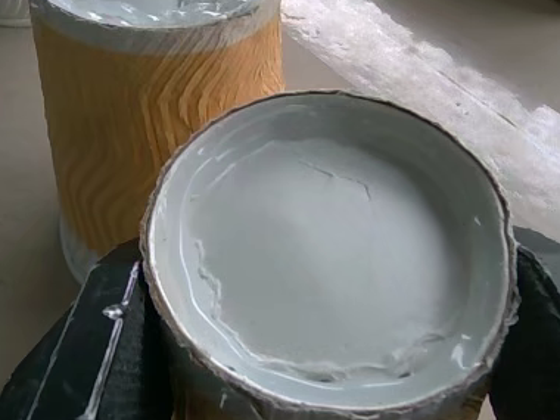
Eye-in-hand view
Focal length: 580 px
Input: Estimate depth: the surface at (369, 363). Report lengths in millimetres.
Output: 74
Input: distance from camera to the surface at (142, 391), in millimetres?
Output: 76
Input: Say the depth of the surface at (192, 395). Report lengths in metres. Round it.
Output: 0.08
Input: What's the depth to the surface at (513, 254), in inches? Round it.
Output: 3
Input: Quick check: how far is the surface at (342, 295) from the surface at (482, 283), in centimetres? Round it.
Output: 2
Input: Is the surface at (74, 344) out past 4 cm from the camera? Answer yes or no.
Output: yes
